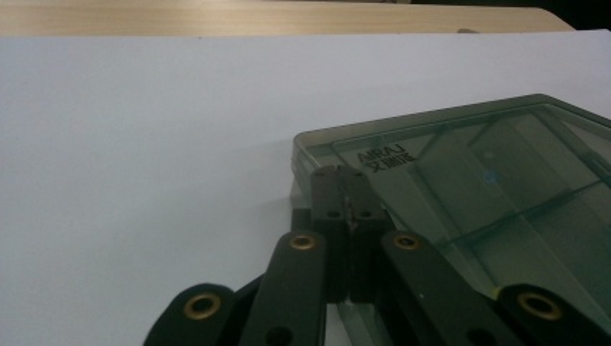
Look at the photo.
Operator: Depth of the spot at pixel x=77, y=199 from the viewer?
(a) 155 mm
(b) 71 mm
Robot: a
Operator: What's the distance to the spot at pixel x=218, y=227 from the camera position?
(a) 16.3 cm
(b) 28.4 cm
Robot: a
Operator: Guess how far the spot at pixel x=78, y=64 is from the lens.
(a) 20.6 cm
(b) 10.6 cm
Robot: a
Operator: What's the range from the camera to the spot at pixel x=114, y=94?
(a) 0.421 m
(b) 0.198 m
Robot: b
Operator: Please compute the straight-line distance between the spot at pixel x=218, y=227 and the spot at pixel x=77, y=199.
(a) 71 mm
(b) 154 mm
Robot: a
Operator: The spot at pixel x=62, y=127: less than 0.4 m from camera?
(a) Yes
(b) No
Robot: a
